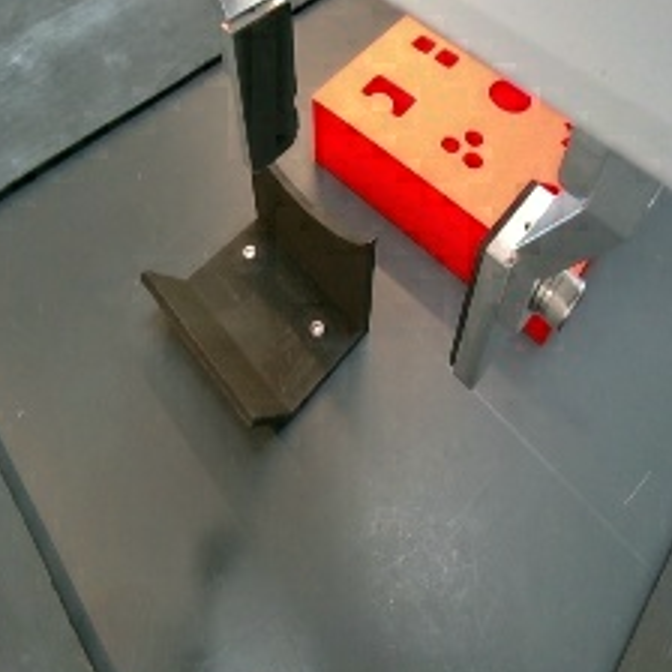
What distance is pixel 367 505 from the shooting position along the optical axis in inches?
11.45

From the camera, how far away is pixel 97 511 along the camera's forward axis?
0.288 meters

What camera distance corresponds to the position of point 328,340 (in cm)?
33.4

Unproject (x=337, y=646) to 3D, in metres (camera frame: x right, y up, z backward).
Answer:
(0.001, -0.128, -0.257)

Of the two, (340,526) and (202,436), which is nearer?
(340,526)

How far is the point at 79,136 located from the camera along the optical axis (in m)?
0.425

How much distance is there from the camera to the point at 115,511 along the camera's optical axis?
289 mm

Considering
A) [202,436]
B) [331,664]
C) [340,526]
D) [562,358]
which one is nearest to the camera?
[331,664]

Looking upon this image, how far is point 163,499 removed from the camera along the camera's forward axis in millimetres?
292

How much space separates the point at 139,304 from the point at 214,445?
0.364ft

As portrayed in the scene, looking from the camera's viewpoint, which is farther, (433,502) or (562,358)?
(562,358)

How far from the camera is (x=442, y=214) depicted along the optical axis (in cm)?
34.7

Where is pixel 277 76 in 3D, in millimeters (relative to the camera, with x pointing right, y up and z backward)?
(-19, 64, -152)

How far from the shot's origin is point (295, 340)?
0.333 meters

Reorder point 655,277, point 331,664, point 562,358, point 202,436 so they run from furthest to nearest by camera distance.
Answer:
point 655,277 → point 562,358 → point 202,436 → point 331,664

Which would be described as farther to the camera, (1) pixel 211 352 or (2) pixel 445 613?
(1) pixel 211 352

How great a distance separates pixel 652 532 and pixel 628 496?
1.9 cm

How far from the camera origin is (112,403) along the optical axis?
1.048 feet

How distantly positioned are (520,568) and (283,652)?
141mm

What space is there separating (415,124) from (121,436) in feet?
0.906

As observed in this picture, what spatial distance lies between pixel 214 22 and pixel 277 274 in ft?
0.839

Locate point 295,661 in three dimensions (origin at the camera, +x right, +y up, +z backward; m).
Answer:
(-0.022, -0.132, -0.254)

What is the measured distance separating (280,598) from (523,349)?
0.692 feet
